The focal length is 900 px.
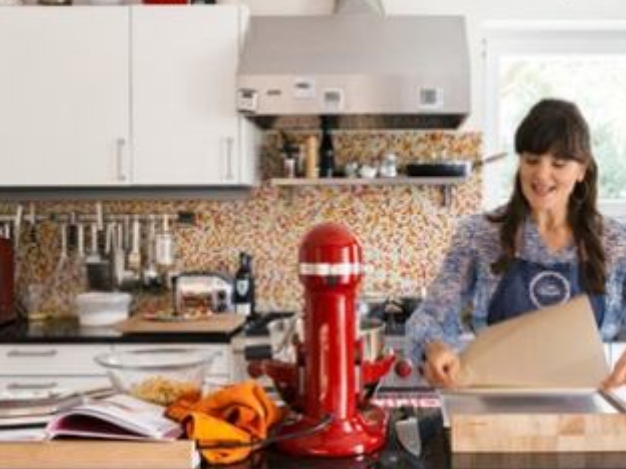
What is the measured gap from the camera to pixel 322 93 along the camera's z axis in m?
3.50

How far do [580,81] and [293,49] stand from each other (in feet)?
4.72

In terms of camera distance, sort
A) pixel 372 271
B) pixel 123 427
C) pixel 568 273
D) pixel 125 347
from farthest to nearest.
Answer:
1. pixel 372 271
2. pixel 125 347
3. pixel 568 273
4. pixel 123 427

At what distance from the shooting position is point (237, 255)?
4083 millimetres

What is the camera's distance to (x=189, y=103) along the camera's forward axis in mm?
3715

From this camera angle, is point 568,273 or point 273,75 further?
point 273,75

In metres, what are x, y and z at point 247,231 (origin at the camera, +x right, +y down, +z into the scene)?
(-0.29, -0.01, 4.08)

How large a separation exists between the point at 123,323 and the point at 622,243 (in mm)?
2255

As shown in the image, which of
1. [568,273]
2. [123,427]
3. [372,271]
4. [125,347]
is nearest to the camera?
[123,427]

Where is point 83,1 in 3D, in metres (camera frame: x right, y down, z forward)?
(-0.96, -0.99, 3.90)

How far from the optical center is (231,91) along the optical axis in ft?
12.1

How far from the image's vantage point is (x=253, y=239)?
13.4 feet

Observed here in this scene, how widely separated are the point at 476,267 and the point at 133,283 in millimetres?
2379

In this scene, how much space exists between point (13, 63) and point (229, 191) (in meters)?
1.01

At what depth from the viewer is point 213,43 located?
12.1 ft

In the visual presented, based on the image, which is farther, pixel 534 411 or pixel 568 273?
pixel 568 273

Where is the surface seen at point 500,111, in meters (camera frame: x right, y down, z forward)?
(0.88, -0.58, 4.13)

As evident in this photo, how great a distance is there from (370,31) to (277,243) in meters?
1.04

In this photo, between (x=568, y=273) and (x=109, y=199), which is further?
(x=109, y=199)

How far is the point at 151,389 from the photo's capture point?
1.57 m

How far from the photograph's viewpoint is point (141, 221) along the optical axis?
4.11m

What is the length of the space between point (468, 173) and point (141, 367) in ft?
8.12

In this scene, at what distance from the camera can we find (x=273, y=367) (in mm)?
1470
